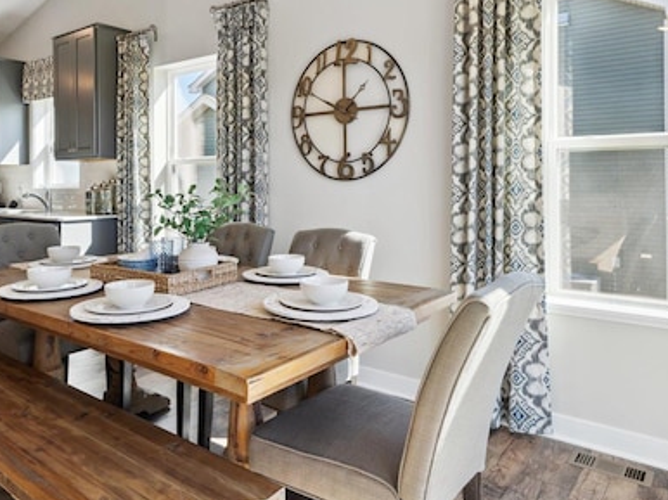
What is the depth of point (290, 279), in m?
2.242
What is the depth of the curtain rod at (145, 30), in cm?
458.6
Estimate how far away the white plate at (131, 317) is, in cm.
169.9
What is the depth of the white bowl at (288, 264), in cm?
225.0
